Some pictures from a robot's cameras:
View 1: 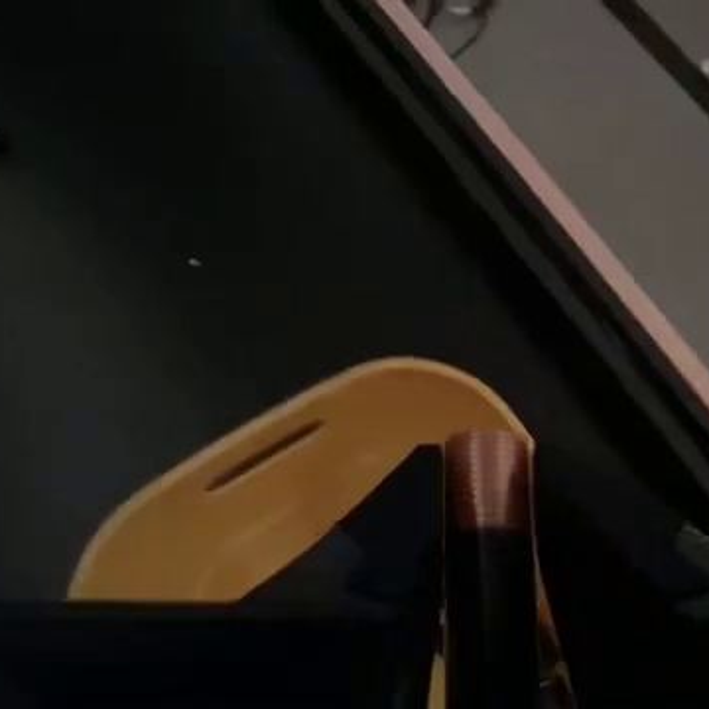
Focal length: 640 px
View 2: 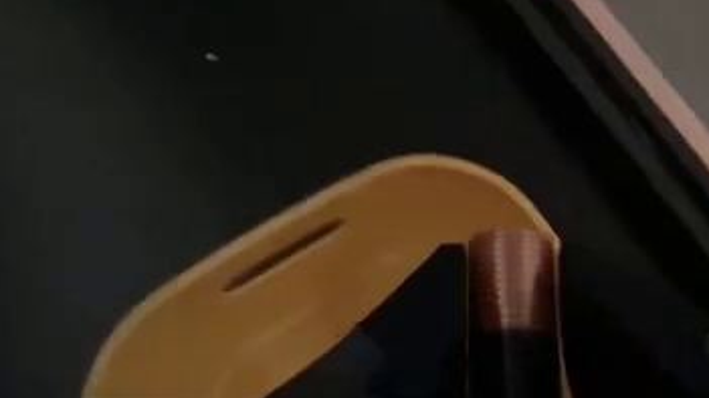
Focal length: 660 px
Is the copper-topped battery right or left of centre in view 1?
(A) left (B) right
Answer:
B
